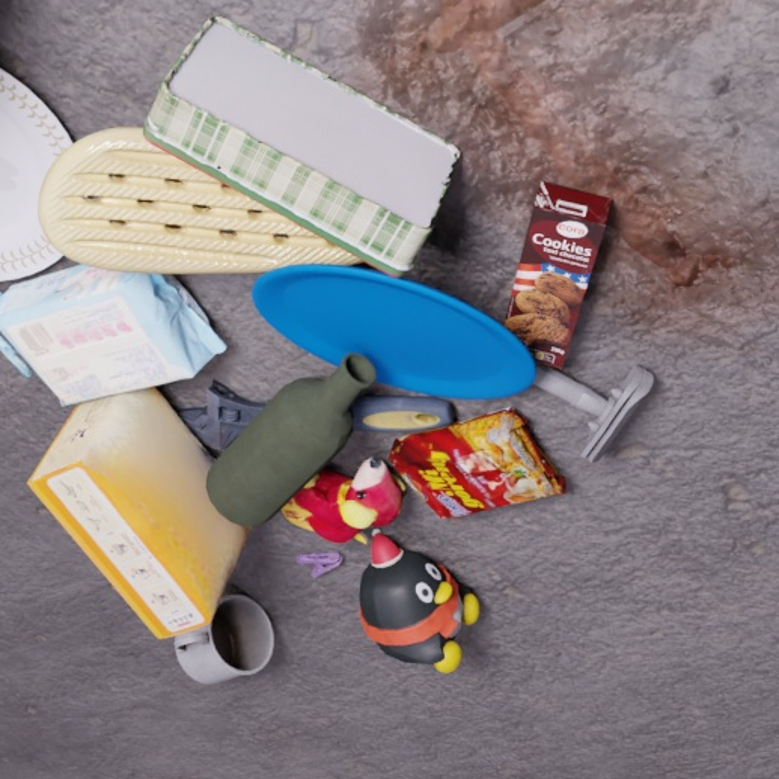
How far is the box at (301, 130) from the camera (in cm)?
94.5
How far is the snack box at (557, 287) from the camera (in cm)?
101.1
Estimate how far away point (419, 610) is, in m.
1.240
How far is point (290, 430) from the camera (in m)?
1.123
